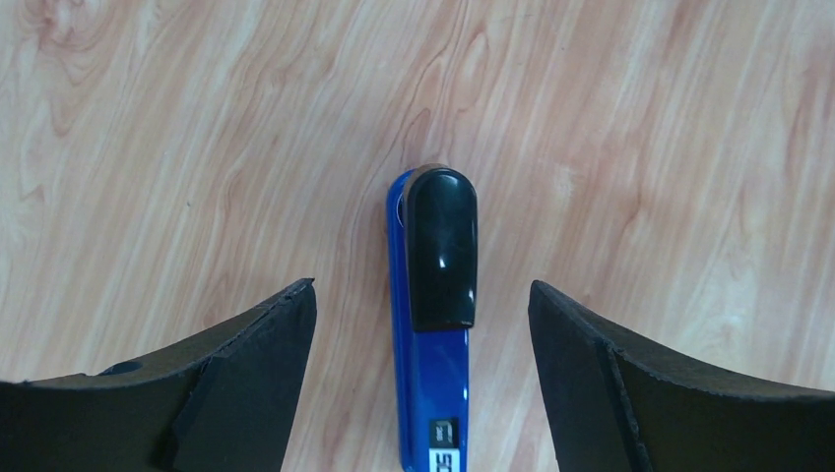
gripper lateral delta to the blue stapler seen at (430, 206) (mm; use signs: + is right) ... 3
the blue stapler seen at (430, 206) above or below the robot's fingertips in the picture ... above
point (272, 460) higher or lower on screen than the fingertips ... lower
